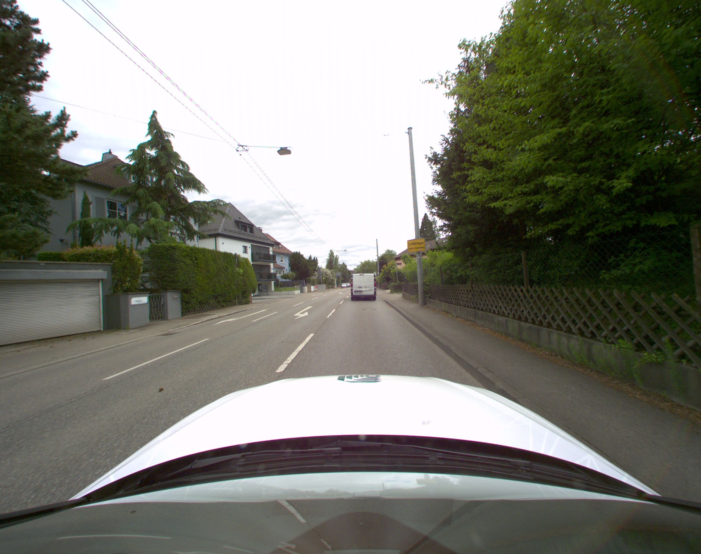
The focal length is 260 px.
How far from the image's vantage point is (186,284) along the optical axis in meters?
13.3

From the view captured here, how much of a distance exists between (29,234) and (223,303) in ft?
33.9

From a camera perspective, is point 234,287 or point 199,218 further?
point 199,218

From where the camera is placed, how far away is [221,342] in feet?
22.3

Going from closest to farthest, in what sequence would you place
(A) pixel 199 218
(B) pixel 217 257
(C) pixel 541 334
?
(C) pixel 541 334
(B) pixel 217 257
(A) pixel 199 218

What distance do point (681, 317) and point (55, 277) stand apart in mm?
14814

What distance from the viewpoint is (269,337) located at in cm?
691

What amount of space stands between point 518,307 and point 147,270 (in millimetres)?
15949

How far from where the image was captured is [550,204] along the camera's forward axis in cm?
381

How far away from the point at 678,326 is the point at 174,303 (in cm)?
1582

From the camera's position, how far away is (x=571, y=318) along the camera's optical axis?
392cm

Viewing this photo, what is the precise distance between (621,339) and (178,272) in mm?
15256

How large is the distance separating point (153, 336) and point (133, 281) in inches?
138

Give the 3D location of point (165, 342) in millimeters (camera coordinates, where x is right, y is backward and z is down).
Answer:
(-5389, -7461, 1879)

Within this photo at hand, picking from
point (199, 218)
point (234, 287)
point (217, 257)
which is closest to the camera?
point (217, 257)

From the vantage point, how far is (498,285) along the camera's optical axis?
5996 mm

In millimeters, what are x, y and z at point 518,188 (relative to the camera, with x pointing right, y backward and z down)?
(2582, -4155, -1361)

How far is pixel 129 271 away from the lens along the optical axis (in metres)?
10.9

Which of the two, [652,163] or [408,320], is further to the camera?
[408,320]

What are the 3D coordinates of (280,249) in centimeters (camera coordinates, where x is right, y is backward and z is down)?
(-1489, -5199, -509)

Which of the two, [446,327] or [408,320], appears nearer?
[446,327]

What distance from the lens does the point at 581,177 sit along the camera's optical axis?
3367 millimetres

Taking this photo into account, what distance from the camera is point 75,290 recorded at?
9.53 m
